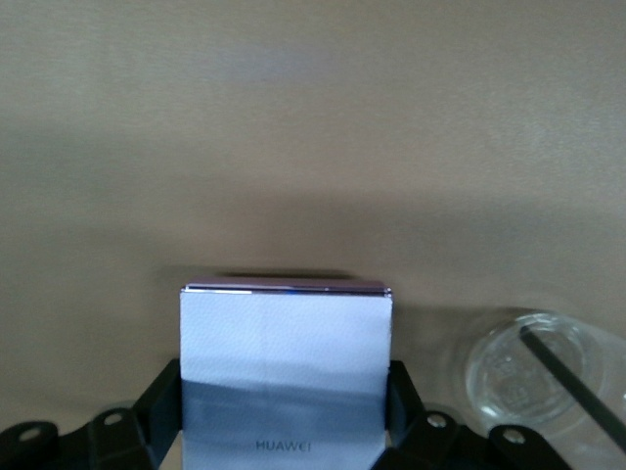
Where along the depth axis is the spot at (323, 122), counting from the camera? Reply in plain English. Answer: Relative to the camera, the spot at (323, 122) sits at a depth of 14.7cm.
Which sits closer to the camera, the phone at (286, 377) or the spot at (604, 197), in this frame? Reply in plain English. Not visible? Then just say 'N/A'. Answer: For the phone at (286, 377) versus the spot at (604, 197), closer to the camera is the phone at (286, 377).
Quick sanity check: the spot at (169, 117) more than 10cm out from the camera? Answer yes or no. Answer: Yes
